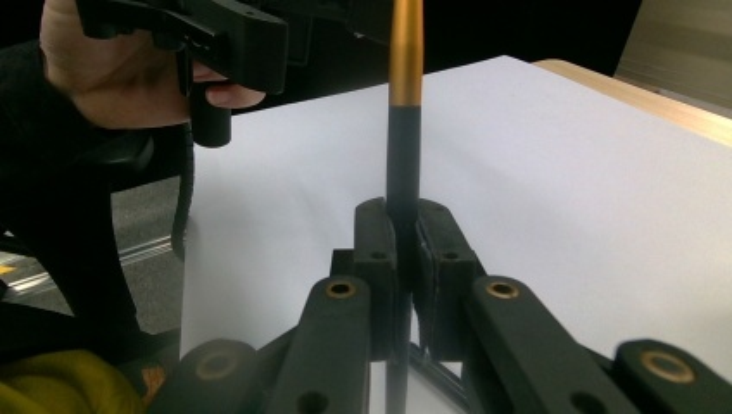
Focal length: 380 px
From where the camera stands, is the spot at pixel [325, 118] or the spot at pixel [610, 328] closer?
A: the spot at pixel [325, 118] B: the spot at pixel [610, 328]
Answer: B
Which of the spot at pixel [201, 318] and the spot at pixel [213, 218] is at the front, depth-wise?
A: the spot at pixel [201, 318] B: the spot at pixel [213, 218]
Answer: A
Camera-to-spot at pixel [47, 97] range?
A: 0.237 m B: 0.437 m
Answer: A
0.8 m — is the spot at pixel [102, 156] closer than that to the camera?
A: Yes B: No
Answer: A
depth from camera for the spot at pixel [719, 154]
A: 0.555 m B: 0.345 m
Answer: B
